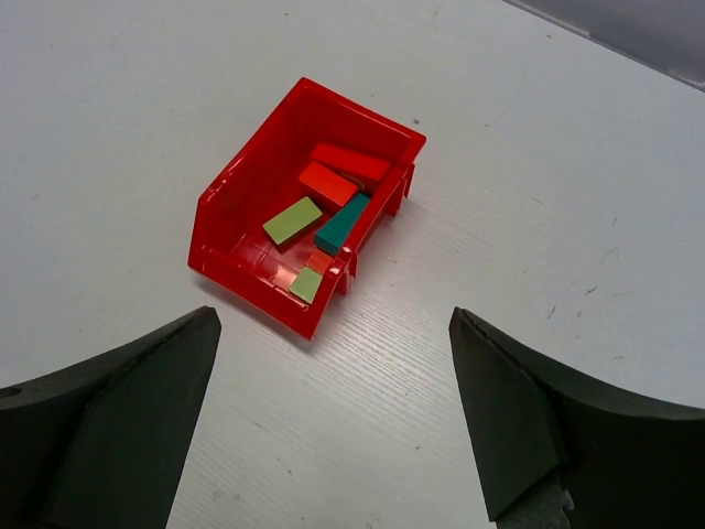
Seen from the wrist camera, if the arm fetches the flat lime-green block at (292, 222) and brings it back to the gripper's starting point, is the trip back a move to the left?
no
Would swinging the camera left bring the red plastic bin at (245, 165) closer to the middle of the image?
yes
